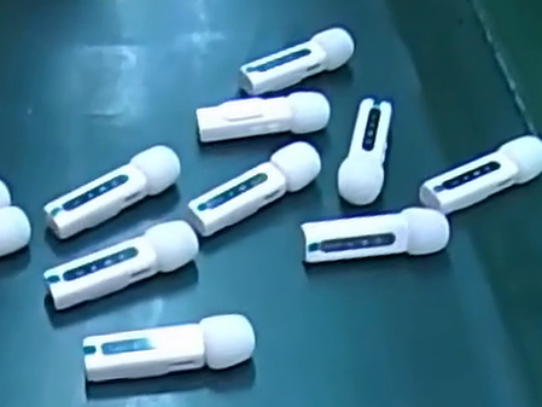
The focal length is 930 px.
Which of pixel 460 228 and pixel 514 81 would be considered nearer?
pixel 460 228

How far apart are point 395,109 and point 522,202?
0.075 metres

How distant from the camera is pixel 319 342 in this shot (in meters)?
0.391

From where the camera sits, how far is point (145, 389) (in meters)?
0.357

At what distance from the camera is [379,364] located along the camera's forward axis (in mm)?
391

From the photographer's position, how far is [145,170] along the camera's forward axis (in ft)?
1.344

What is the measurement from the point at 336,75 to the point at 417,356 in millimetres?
169

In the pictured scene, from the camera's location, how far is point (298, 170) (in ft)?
1.396

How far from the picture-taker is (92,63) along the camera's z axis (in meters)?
0.502

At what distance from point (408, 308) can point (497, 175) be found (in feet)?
0.261

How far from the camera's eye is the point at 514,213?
1.419 ft

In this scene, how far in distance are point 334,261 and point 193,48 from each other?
0.568 ft

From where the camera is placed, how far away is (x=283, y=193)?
0.423m

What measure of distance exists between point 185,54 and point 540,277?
0.724ft

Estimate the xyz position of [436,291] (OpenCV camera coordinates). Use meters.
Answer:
(0.071, 0.038, 0.405)

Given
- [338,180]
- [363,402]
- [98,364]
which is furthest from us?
[338,180]

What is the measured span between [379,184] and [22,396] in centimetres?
18.7

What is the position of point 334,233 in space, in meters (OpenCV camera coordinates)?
(0.027, 0.013, 0.400)

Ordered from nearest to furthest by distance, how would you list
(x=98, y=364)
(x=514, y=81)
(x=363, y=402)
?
1. (x=98, y=364)
2. (x=363, y=402)
3. (x=514, y=81)

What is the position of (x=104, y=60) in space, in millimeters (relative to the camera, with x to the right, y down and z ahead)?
(-91, -78, 502)

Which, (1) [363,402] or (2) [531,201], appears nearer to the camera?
(1) [363,402]

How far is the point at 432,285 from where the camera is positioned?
15.98 inches

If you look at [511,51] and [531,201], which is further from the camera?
[511,51]
